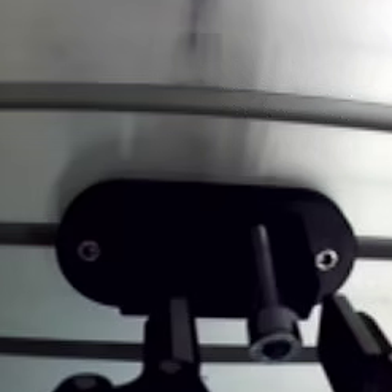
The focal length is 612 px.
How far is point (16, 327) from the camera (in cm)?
23.2
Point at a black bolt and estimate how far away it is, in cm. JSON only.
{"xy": [272, 299], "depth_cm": 17.6}
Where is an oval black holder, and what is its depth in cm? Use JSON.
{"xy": [134, 243], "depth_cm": 20.1}
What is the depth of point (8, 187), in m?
0.203
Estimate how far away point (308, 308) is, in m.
0.207
